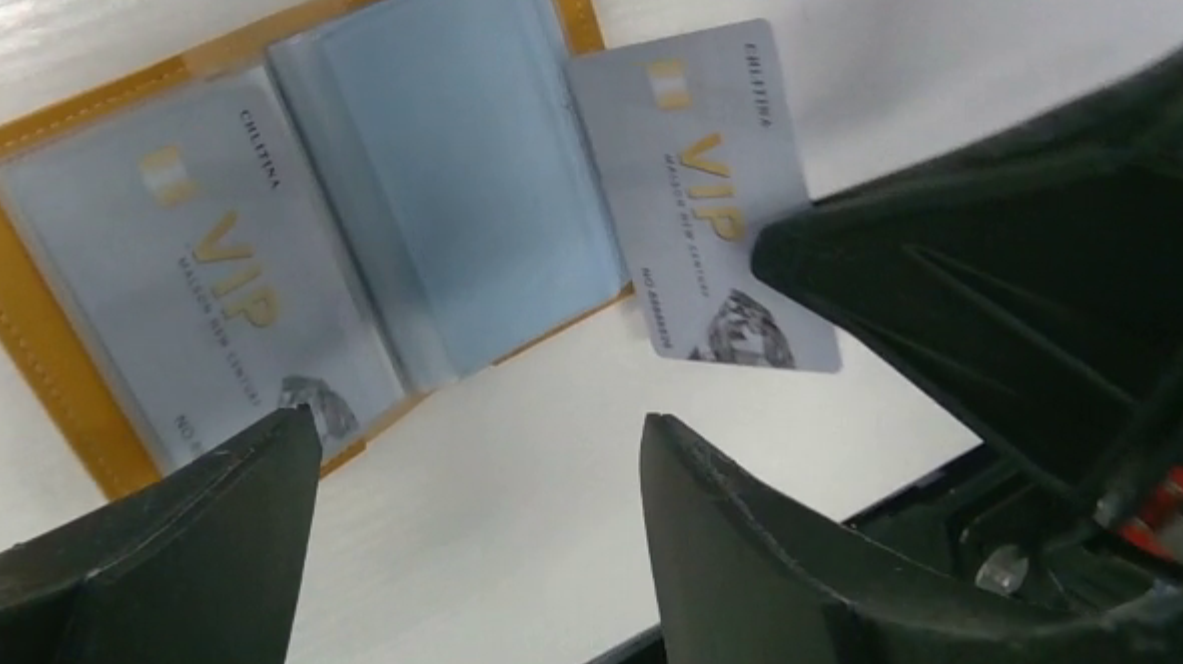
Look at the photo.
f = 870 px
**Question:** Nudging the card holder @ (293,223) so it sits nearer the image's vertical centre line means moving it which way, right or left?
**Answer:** right

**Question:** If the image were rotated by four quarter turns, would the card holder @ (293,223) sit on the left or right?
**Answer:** left

